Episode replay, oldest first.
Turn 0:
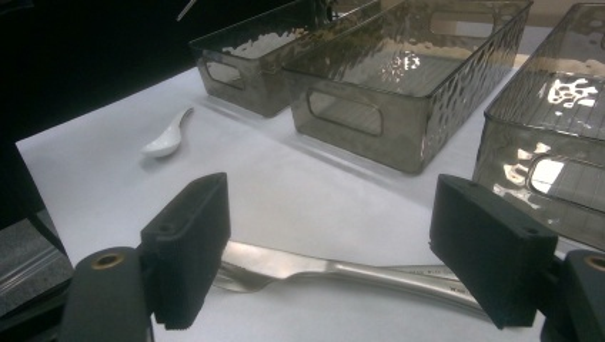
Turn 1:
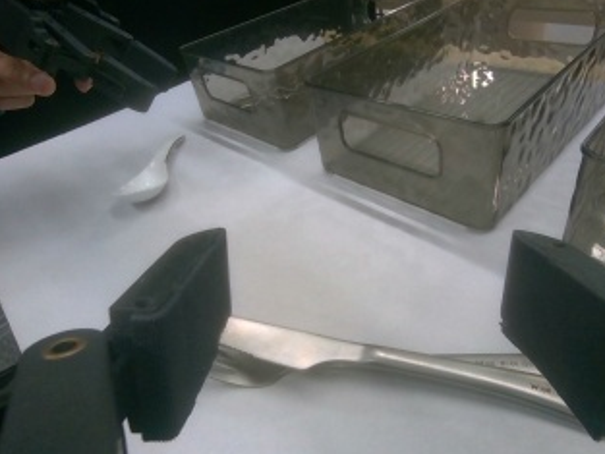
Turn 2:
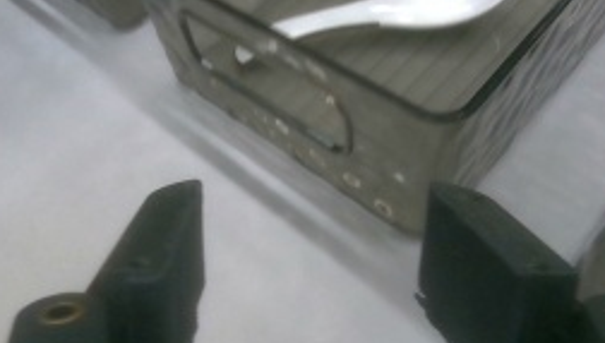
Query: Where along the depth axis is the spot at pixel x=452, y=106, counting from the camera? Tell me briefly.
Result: Approximately 23.3 cm.
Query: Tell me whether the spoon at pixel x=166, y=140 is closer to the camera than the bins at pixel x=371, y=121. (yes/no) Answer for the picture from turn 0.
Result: no
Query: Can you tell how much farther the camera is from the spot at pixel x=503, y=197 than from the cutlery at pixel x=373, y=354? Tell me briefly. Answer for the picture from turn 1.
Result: 5.6 cm behind.
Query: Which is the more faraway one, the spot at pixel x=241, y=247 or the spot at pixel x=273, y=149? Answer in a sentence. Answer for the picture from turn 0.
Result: The spot at pixel x=273, y=149 is farther.
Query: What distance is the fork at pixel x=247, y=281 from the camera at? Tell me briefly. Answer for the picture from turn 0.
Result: Maybe 21.8 cm.
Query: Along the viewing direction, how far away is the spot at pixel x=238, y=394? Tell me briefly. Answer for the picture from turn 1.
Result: Estimated at 21.3 cm.
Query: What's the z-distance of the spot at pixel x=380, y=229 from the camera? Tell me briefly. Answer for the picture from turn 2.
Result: 20.7 cm, roughly.
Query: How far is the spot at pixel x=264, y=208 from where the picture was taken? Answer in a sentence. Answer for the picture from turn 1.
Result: It's roughly 33.1 cm from the lens.
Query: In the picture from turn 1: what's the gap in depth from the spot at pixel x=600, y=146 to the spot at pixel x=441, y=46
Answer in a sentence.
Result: It's 20.5 cm farther away.
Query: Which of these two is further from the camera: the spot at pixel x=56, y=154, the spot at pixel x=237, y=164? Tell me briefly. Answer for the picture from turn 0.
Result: The spot at pixel x=56, y=154, by depth.
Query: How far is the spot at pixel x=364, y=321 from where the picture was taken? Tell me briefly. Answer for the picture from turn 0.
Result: 18.6 cm from the camera.
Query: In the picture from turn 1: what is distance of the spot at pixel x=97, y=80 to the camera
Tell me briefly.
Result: 31.1 cm or so.
